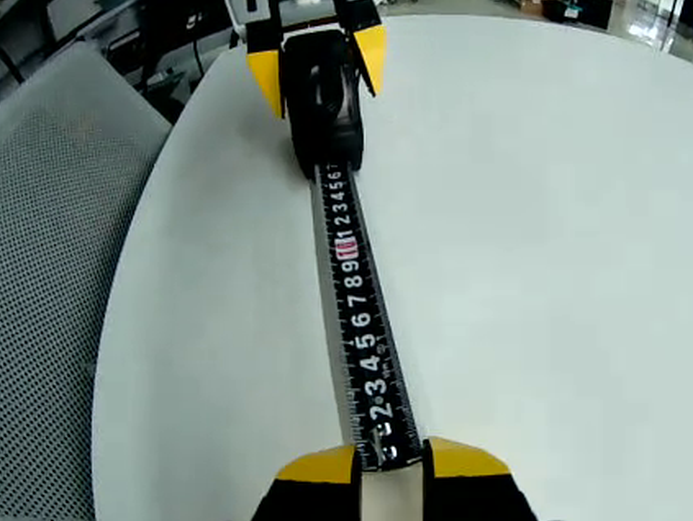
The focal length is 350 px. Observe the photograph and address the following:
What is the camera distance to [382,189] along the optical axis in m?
0.211

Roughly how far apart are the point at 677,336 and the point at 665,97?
17.04 inches

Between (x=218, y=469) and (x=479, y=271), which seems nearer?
(x=218, y=469)

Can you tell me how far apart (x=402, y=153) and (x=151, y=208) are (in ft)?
0.639

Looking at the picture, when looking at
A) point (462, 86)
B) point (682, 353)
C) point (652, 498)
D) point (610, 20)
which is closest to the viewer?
point (652, 498)

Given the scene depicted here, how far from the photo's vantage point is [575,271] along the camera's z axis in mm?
157

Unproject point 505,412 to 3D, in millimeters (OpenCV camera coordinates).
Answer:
(65, 63, 123)

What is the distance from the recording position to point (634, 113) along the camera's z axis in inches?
10.18

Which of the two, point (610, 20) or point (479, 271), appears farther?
point (610, 20)

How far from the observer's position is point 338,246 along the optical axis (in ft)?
0.558

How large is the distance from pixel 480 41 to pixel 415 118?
0.258 m

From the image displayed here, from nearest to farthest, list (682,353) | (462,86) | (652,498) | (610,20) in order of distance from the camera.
(652,498) < (682,353) < (462,86) < (610,20)

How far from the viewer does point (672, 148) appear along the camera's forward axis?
220 mm

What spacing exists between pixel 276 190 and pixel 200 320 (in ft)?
0.323

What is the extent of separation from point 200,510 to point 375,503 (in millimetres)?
79

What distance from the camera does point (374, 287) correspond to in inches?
6.02

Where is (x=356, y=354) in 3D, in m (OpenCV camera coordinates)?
(0.003, 0.036, 0.131)

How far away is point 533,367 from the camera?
0.432 ft

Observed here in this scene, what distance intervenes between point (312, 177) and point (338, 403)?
142 mm

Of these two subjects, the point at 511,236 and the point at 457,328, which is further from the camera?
the point at 511,236

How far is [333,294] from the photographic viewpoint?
15.5 cm

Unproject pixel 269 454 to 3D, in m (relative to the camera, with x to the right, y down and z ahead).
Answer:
(-0.035, 0.081, 0.127)

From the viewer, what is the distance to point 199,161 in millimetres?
268
